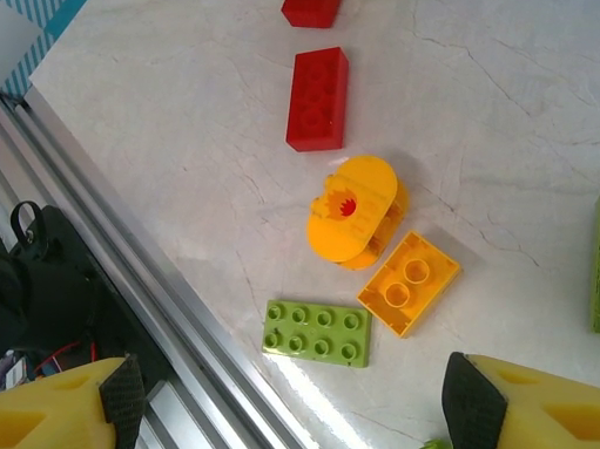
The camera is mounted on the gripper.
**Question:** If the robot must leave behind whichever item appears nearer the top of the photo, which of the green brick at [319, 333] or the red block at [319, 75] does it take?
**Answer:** the green brick

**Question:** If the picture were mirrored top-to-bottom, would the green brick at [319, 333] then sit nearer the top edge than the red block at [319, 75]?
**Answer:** yes

